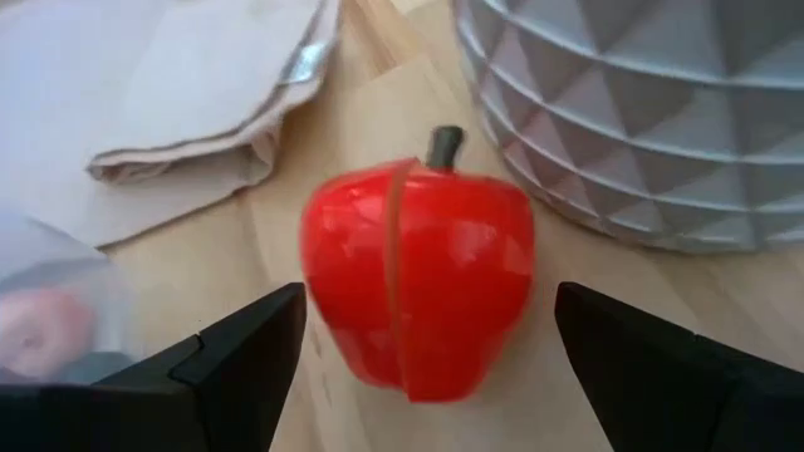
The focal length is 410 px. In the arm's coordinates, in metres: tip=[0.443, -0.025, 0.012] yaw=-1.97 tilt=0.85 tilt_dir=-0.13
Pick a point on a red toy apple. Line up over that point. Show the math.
Red toy apple: at (417, 230)
Where the gripper would land: (438, 300)
Error right in the image: about 0.003 m
Error up in the image: about 0.005 m
Image right, in the arm's axes = (cos(yaw), sin(yaw)) = (cos(-1.97), sin(-1.97)) = (-0.389, -0.921)
Image up, in the arm's axes = (-sin(yaw), cos(yaw)) = (0.921, -0.389)
Move = error right * image right + error up * image up = 0.003 * (-0.389, -0.921) + 0.005 * (0.921, -0.389) = (0.003, -0.005) m
Target = tip + move = (0.443, -0.025) + (0.003, -0.005) = (0.446, -0.030) m
Length of the move = sqrt(0.003^2 + (-0.005)^2) = 0.006 m
Lined up already (within 0.02 m)? 0.006 < 0.02, so yes
